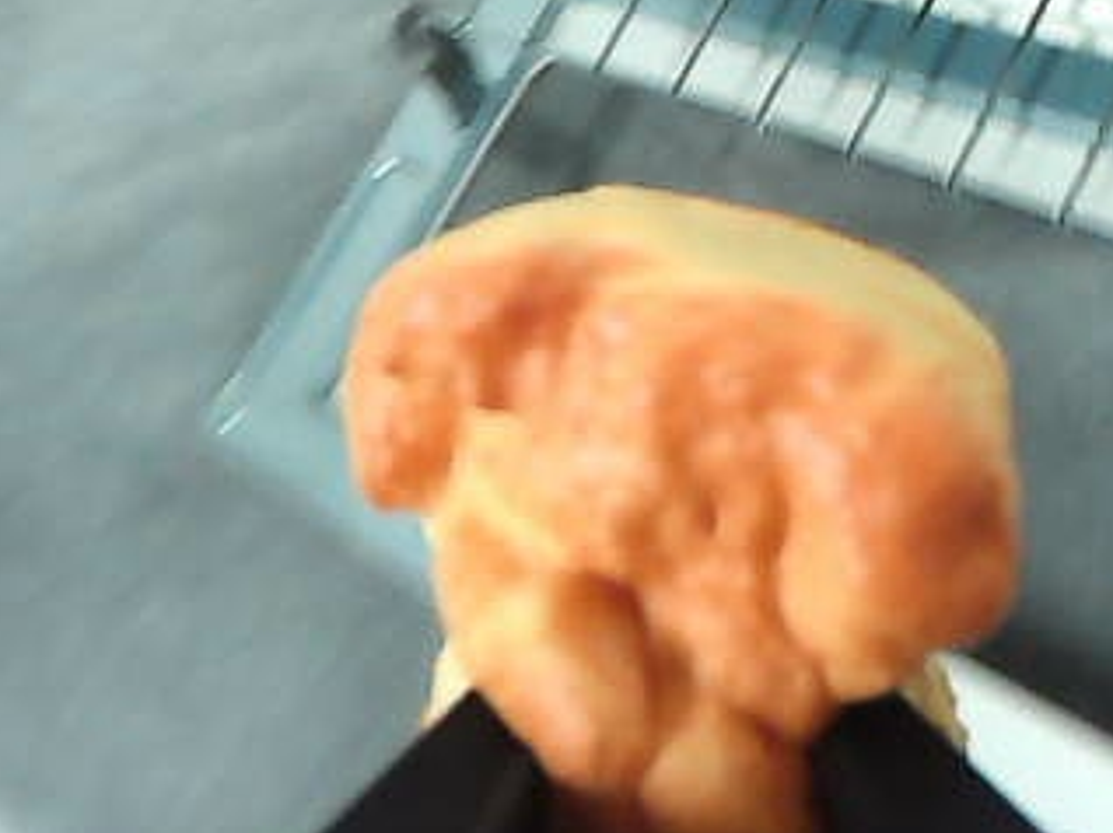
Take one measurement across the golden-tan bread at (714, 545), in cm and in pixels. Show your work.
Real span: about 3.8 cm
Edge pixels: (467, 671), (1006, 397)
Apparent span = sqrt((1006 - 467)^2 + (671 - 397)^2) = 605 px
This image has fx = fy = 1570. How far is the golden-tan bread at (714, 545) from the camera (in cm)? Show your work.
Depth = focal length * real span / apparent span = 1570 * 3.8 / 605 = 9.9 cm
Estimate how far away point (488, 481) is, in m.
0.098
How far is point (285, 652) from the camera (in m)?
0.417
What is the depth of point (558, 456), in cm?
9.5
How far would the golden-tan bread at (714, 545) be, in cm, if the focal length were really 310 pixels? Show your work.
Depth = focal length * real span / apparent span = 310 * 3.8 / 605 = 1.9 cm
